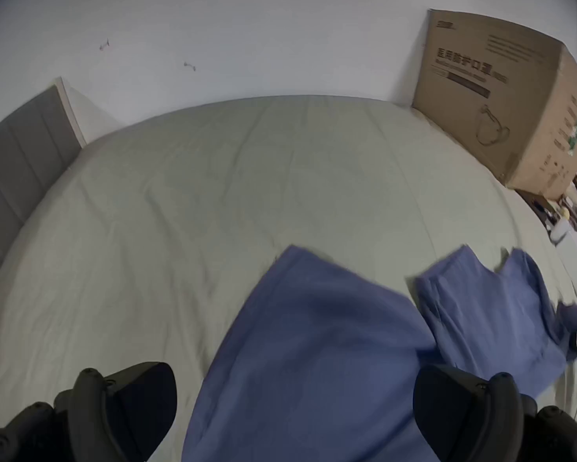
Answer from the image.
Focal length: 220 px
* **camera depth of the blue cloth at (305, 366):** 17.6cm
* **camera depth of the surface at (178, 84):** 70.0cm
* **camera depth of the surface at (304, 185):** 36.1cm
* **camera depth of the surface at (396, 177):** 38.8cm
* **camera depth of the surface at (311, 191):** 35.0cm
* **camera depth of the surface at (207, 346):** 19.1cm
